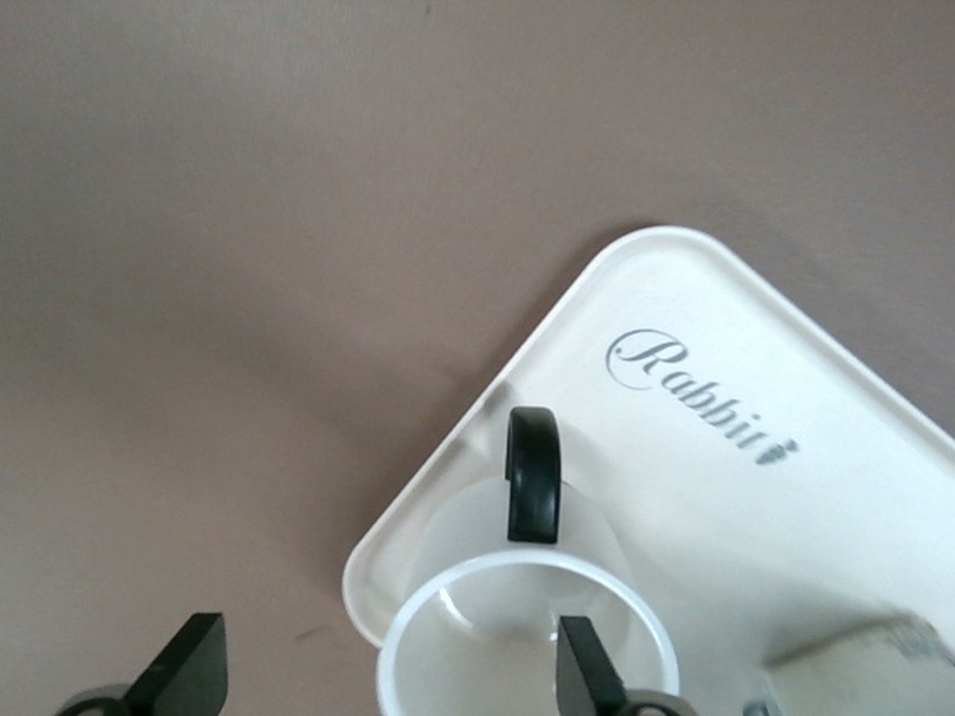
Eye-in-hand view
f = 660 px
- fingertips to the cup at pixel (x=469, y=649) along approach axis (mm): 108
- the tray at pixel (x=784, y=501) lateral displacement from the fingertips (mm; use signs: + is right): +152
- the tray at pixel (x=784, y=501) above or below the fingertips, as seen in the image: above
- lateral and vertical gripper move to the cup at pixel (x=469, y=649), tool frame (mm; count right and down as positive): [+26, +48]
